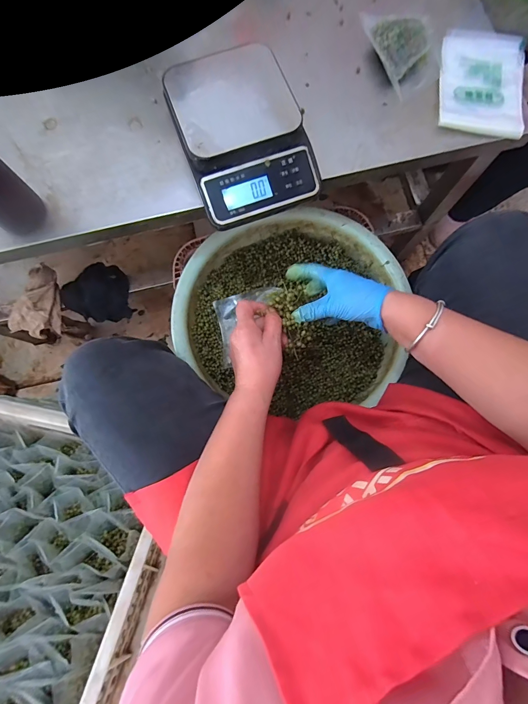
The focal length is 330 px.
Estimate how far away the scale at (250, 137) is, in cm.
42.6
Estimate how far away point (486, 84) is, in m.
0.441
